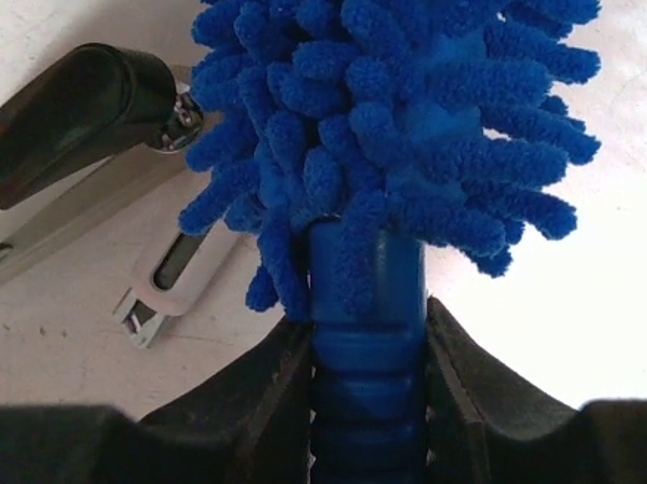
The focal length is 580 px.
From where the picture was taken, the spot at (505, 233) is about 0.112 m away.
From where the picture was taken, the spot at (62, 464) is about 0.034 m away.
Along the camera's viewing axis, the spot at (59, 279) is 0.247 m out.
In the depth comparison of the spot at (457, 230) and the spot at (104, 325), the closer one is the spot at (457, 230).
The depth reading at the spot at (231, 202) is 0.123 m.
